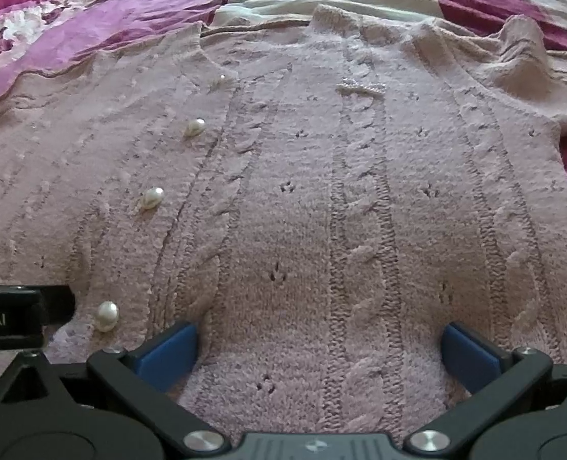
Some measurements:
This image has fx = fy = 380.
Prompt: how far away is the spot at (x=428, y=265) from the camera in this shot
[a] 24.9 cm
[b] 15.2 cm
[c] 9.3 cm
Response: b

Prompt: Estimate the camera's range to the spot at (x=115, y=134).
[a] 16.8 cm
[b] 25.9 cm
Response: b

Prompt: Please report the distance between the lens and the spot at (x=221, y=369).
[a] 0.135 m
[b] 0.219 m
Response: a

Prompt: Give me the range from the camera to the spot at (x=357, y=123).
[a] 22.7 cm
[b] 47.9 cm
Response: a

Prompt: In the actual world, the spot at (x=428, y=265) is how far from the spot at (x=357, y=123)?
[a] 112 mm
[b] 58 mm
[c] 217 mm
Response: a

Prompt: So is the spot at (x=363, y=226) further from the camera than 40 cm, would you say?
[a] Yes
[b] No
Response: b

